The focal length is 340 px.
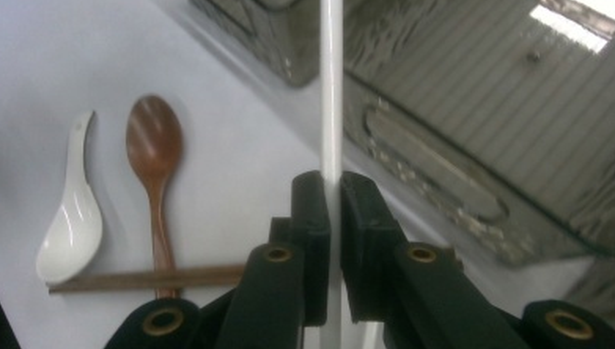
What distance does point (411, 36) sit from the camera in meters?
0.253

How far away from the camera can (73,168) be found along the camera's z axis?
0.827 feet

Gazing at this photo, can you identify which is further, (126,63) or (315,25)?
(126,63)

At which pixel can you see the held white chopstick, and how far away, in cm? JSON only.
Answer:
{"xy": [329, 80], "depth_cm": 8.7}

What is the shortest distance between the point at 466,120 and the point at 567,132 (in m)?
0.061

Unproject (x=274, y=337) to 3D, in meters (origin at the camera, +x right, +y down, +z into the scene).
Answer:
(-0.005, 0.023, 0.049)

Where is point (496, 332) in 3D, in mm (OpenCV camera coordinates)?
(26, 22, 48)

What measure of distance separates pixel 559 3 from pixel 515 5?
0.097ft

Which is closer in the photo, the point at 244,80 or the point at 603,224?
the point at 603,224

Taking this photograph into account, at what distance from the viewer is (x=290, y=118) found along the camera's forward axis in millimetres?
247

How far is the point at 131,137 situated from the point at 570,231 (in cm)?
24.8

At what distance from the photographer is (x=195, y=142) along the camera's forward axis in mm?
249

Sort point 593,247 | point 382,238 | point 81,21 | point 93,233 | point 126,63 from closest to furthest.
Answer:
1. point 382,238
2. point 593,247
3. point 93,233
4. point 126,63
5. point 81,21

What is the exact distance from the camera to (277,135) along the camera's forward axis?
9.59 inches

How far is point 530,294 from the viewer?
0.627ft

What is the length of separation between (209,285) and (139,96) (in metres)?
0.164

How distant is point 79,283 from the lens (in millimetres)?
208

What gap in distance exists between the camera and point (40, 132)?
0.878ft
